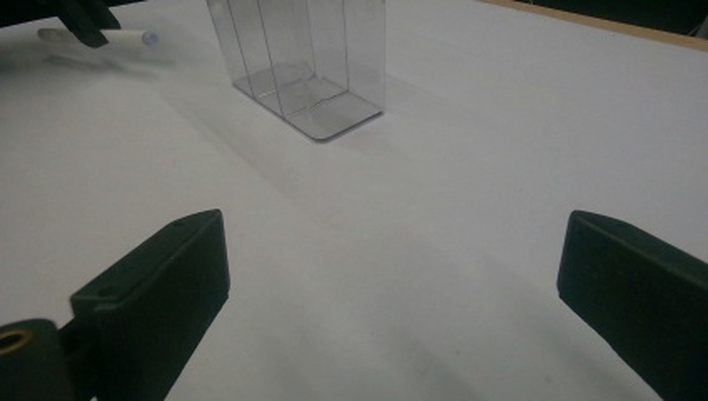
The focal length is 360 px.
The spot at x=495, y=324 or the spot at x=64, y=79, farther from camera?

The spot at x=64, y=79.

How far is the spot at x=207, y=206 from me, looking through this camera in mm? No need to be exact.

About 192 mm.

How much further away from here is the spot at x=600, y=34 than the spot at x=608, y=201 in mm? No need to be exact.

About 165 mm.

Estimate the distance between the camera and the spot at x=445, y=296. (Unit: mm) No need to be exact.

About 146 mm.

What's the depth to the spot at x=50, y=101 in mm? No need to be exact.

About 290 mm.

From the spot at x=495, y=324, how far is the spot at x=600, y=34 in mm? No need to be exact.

About 349 mm.

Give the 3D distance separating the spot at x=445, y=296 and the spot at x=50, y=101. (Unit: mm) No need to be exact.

About 336 mm.

